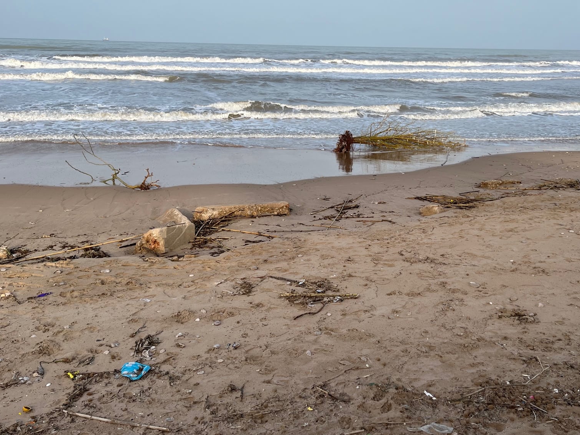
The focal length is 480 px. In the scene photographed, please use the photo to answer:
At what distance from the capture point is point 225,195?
6.47 m

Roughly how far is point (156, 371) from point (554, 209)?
4.90 meters

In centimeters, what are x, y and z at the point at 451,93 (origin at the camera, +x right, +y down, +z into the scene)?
(645, -495, 1853)

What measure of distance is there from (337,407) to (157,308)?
5.22 ft

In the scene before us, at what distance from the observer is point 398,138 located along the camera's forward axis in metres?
9.89

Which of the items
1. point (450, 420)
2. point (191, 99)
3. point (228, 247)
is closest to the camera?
point (450, 420)

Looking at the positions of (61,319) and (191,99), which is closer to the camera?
(61,319)

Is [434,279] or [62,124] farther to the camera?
[62,124]

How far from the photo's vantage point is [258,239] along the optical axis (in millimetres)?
5022

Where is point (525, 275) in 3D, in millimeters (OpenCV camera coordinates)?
(1934, 479, 3839)

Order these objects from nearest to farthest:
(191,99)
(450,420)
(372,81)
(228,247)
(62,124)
(450,420)
(228,247)
(62,124)
(191,99)
(372,81)

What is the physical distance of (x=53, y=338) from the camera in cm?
319

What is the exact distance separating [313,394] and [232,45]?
218 ft

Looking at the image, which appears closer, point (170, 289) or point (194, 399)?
point (194, 399)

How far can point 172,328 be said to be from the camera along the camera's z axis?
10.8 ft

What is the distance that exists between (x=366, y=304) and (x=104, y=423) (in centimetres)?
185

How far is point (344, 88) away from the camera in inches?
758

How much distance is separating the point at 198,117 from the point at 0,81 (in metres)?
10.5

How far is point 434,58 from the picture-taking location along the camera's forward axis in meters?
39.2

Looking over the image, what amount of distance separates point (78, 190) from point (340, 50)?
1945 inches

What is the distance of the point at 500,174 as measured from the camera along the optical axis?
7654mm

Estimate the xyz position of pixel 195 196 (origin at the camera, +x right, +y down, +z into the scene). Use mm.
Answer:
(-1257, -290, 6448)

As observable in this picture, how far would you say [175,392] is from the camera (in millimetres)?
2696
